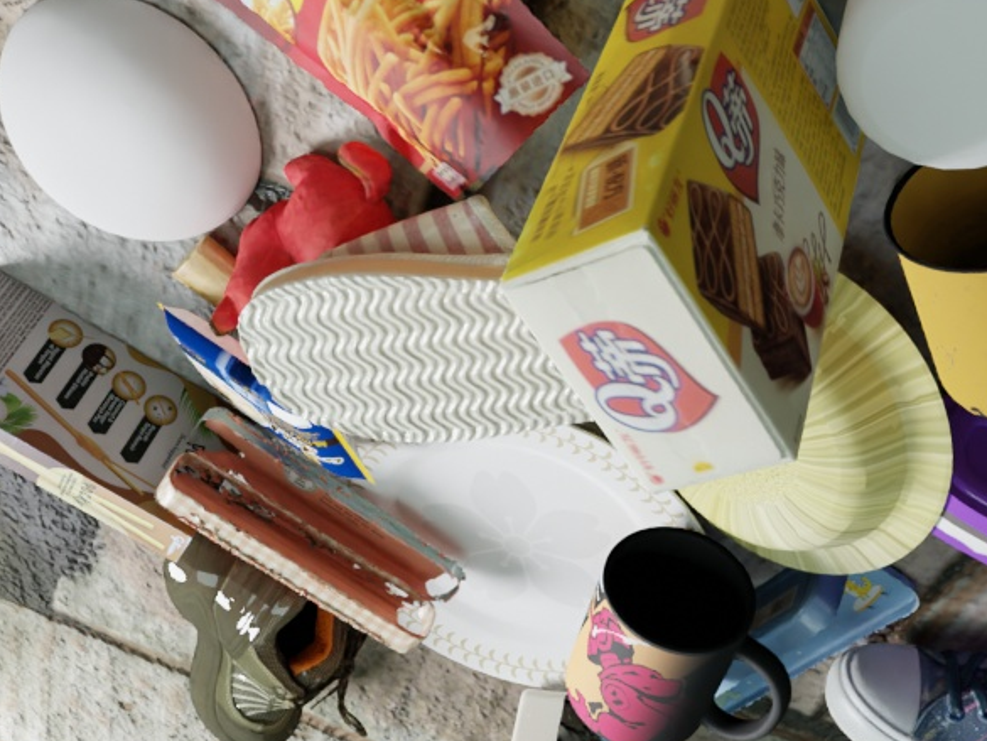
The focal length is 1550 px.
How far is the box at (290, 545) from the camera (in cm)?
90.8
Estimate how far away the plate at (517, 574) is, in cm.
91.0
